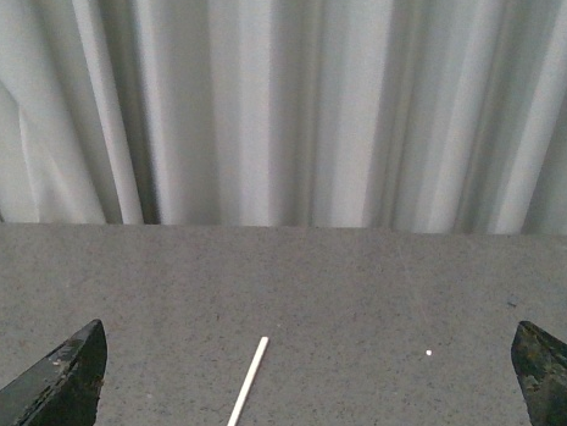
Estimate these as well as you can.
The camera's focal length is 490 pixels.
Looking down the gripper's axis, the fingertips are behind the chopstick at [232, 424] by 193 millimetres.
The arm's lateral step to align the jaws with the chopstick at [232, 424] is 31 millimetres to the left.
Aligning the fingers with the chopstick at [232, 424], as seen in the wrist camera, takes a vertical move of 280 millimetres down.
